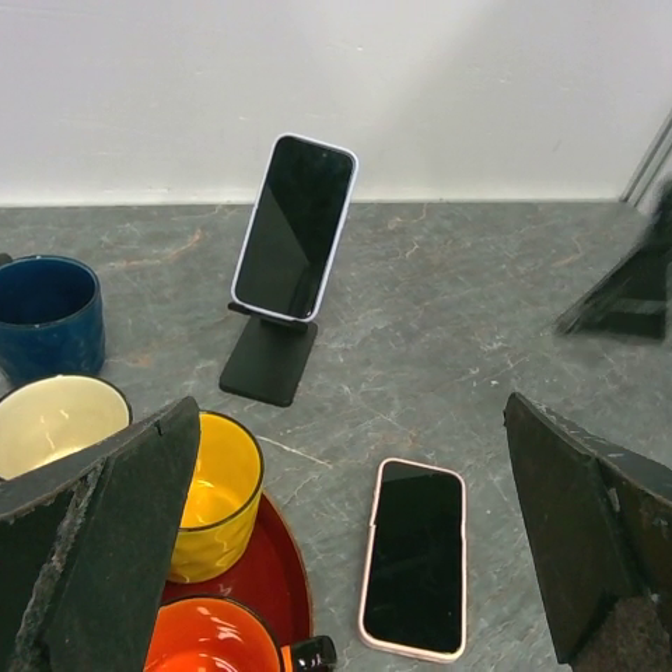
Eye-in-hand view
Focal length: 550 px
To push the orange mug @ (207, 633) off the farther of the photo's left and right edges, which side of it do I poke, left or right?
Left.
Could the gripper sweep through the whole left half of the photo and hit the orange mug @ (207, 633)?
Yes.
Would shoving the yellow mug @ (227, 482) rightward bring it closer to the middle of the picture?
Yes.
